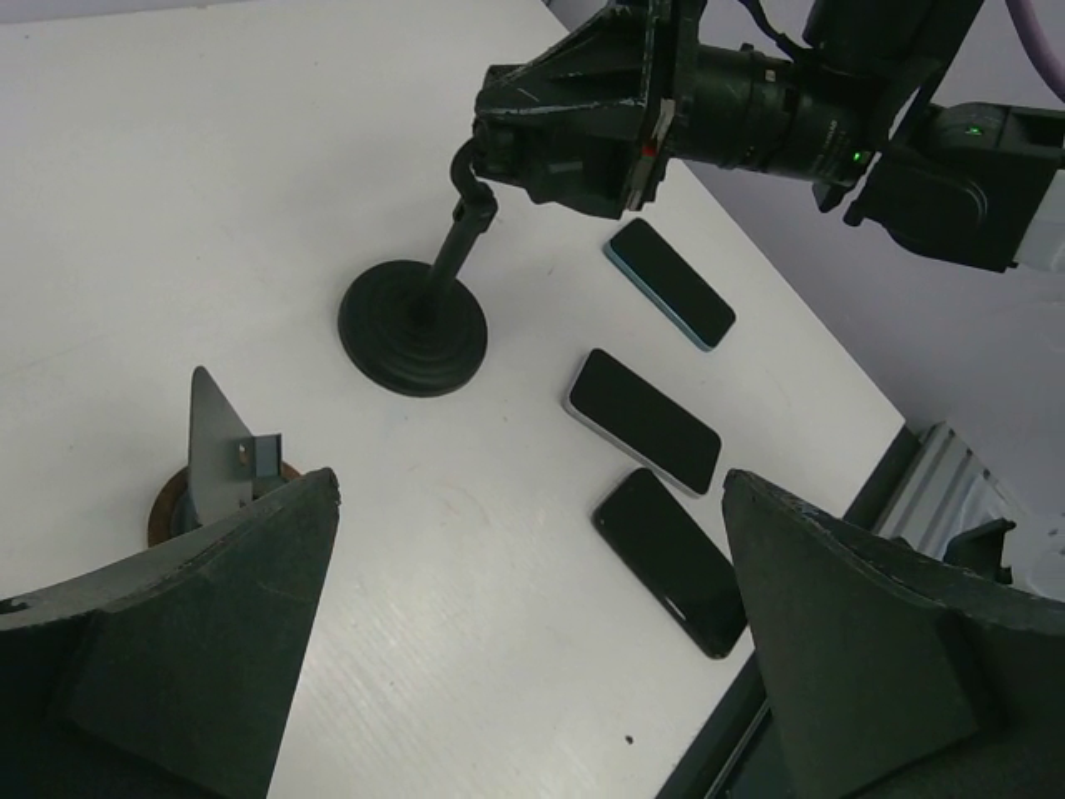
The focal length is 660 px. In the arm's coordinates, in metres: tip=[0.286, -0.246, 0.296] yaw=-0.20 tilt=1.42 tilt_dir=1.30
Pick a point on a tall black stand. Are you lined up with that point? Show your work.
Tall black stand: pixel (411, 325)
Where the gripper would land if lowered straight down: (322, 662)
Error right in the picture ~ 0.023 m
Error up in the picture ~ 0.230 m
Picture right, in the arm's axes = (cos(yaw), sin(yaw)) = (cos(-0.20), sin(-0.20)) = (0.980, -0.199)
Picture up, in the arm's axes = (-sin(yaw), cos(yaw)) = (0.199, 0.980)
Move = error right * picture right + error up * picture up = 0.023 * (0.980, -0.199) + 0.230 * (0.199, 0.980) = (0.068, 0.221) m
New position = tip + move = (0.286, -0.246) + (0.068, 0.221) = (0.354, -0.025) m
Length of the move = sqrt(0.068**2 + 0.221**2) = 0.231 m
Lined up (within 0.02 m)? 0.231 >= 0.02, so no
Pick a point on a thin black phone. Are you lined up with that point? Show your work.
Thin black phone: pixel (644, 525)
Where the gripper would land if lowered straight down: (322, 662)
Error right in the picture ~ 0.224 m
Error up in the picture ~ 0.116 m
Picture right, in the arm's axes = (cos(yaw), sin(yaw)) = (cos(-0.20), sin(-0.20)) = (0.980, -0.199)
Picture up, in the arm's axes = (-sin(yaw), cos(yaw)) = (0.199, 0.980)
Move = error right * picture right + error up * picture up = 0.224 * (0.980, -0.199) + 0.116 * (0.199, 0.980) = (0.243, 0.069) m
New position = tip + move = (0.286, -0.246) + (0.243, 0.069) = (0.529, -0.177) m
Length of the move = sqrt(0.243**2 + 0.069**2) = 0.253 m
Lined up (within 0.02 m)? 0.253 >= 0.02, so no
